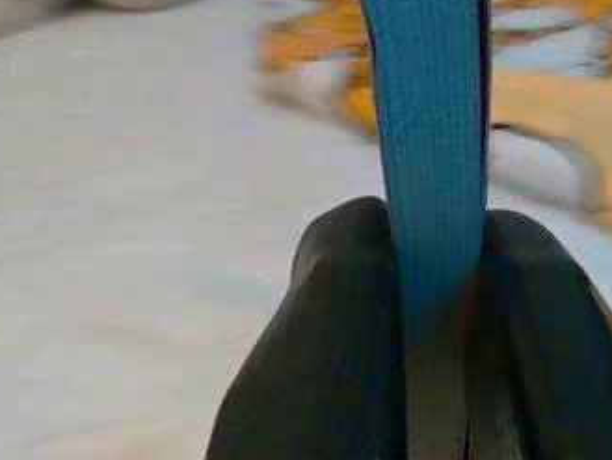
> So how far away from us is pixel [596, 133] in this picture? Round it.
Depth: 52 centimeters.
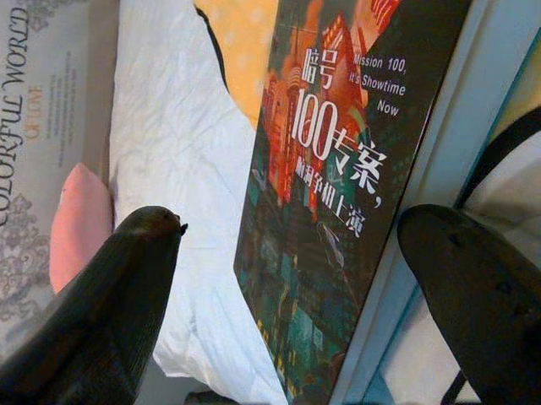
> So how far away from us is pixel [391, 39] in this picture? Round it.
Depth: 10 centimeters.
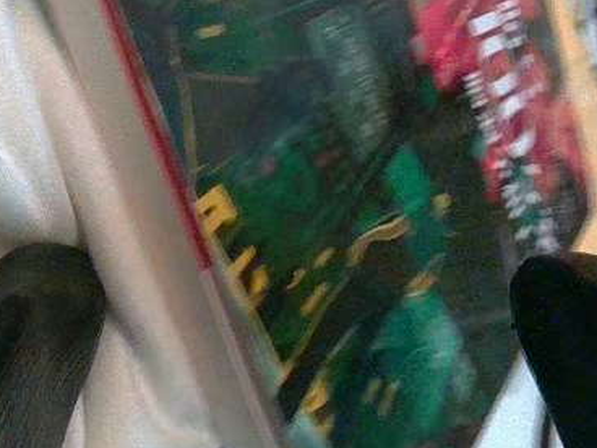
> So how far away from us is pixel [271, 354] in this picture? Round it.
Depth: 9 centimeters.
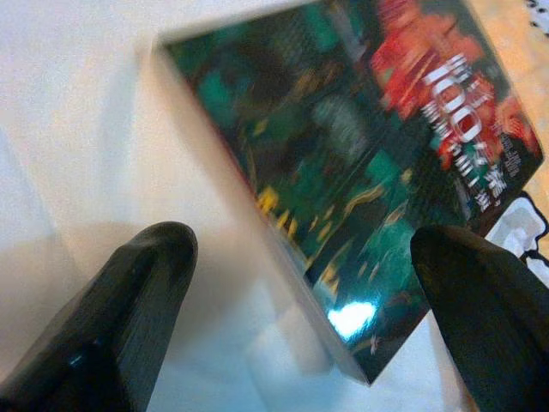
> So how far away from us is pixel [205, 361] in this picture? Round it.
Depth: 11 centimeters.
